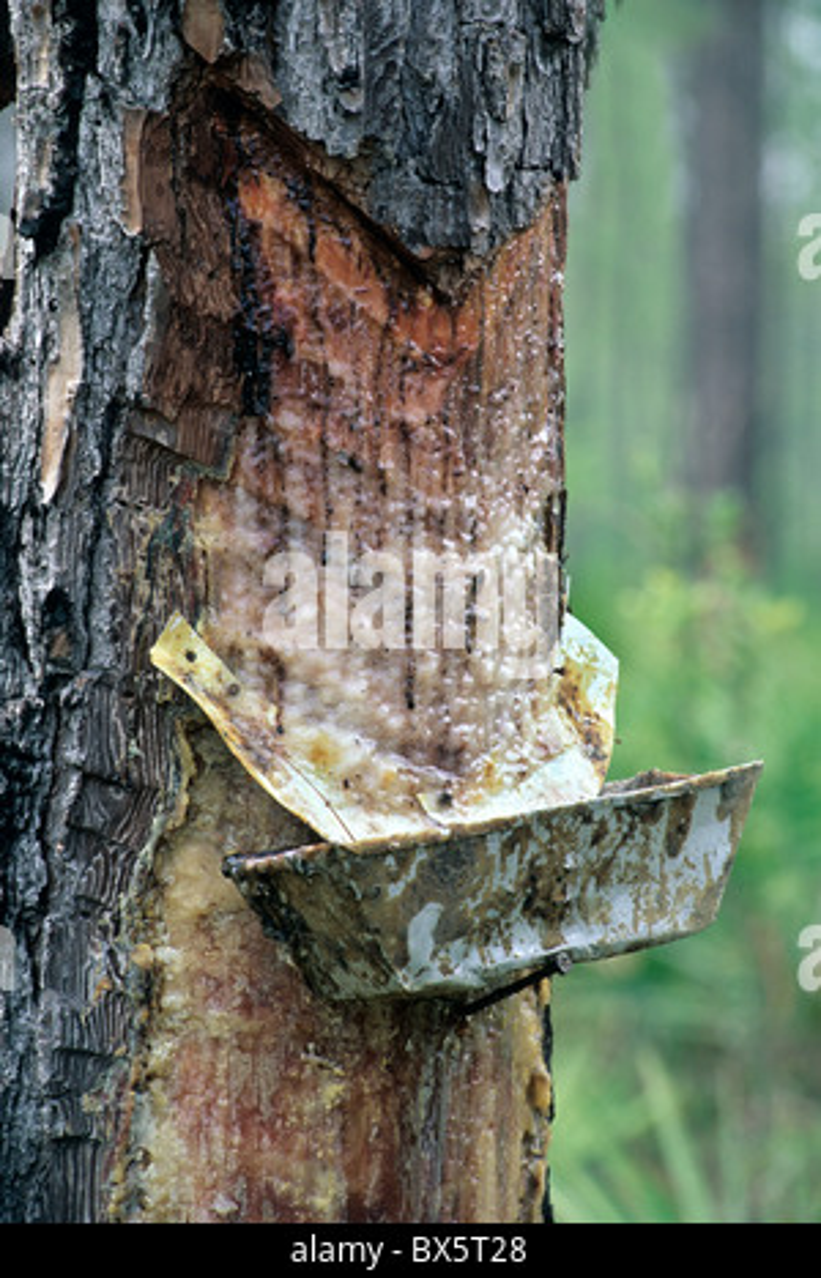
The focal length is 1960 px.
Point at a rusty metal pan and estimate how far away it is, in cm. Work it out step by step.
Position in the image: (504, 890)
Opposite edges: (275, 934), (740, 836)
Size in pixels = sqrt((740 - 275)**2 + (934 - 836)**2) = 475 px
Actual size ~ 25.5 cm
Depth = focal length * actual size / size in pixels = 1960 * 25.5 / 475 = 105.2 cm
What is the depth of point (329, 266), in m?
1.08
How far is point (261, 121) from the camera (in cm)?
106.2
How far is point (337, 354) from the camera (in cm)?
109.0
